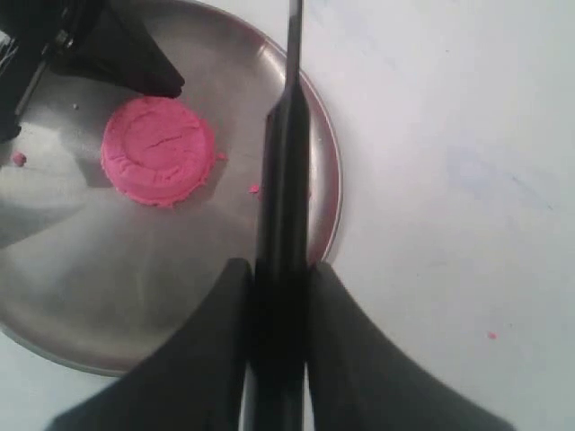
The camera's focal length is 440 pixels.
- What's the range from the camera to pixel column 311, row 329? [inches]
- Roughly 3.3 inches.
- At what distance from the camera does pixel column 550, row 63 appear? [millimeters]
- Roughly 428 millimeters.
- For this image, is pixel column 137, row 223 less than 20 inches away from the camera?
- Yes.
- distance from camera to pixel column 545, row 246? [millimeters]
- Roughly 377 millimeters.
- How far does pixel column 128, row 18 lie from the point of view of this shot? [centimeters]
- Roughly 25.2 centimeters.
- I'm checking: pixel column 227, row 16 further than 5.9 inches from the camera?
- Yes.
